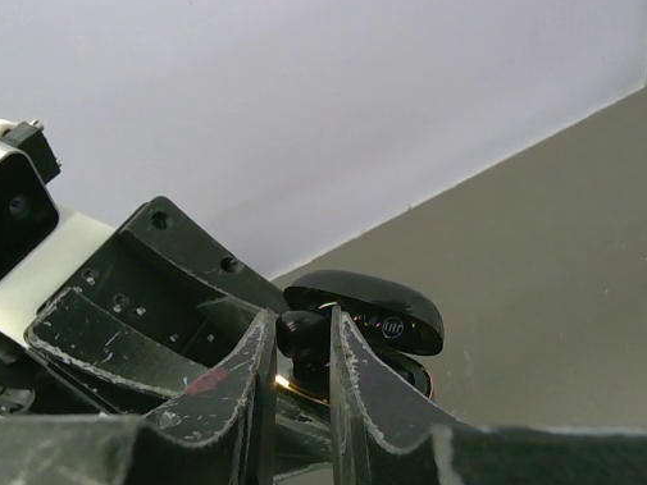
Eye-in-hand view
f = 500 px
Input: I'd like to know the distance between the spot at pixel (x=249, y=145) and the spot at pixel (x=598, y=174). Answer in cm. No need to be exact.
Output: 43cm
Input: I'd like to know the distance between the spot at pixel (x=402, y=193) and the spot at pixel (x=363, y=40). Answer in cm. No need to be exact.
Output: 23cm
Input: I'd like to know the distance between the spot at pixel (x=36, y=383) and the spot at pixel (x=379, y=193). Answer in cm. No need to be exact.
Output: 53cm
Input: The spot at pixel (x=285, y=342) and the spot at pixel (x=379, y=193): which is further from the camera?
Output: the spot at pixel (x=379, y=193)
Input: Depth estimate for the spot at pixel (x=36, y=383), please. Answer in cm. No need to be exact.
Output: 26cm
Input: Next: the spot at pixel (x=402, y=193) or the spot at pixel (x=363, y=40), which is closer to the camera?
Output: the spot at pixel (x=363, y=40)
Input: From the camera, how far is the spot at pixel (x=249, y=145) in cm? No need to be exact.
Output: 61cm
